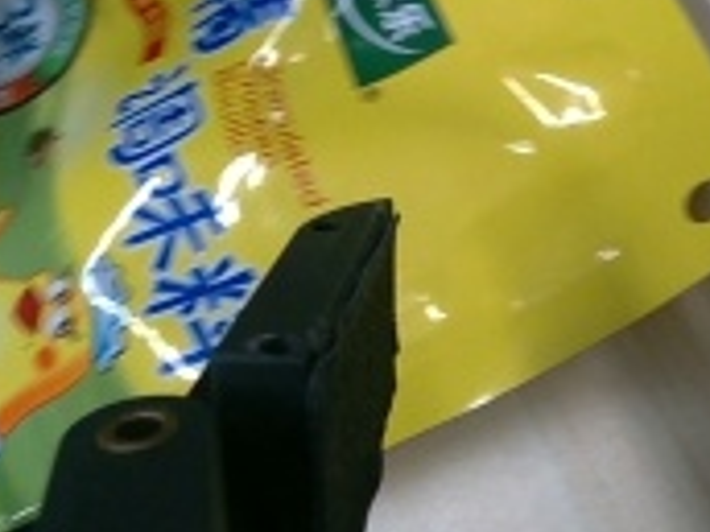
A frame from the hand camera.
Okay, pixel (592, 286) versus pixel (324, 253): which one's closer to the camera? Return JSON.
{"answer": "pixel (324, 253)"}

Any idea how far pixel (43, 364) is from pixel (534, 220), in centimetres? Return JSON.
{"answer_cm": 9}

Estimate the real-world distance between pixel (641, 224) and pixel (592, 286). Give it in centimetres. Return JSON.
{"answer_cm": 1}

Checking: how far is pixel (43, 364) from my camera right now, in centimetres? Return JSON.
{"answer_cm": 17}

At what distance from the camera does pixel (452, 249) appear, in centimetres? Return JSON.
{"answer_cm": 14}

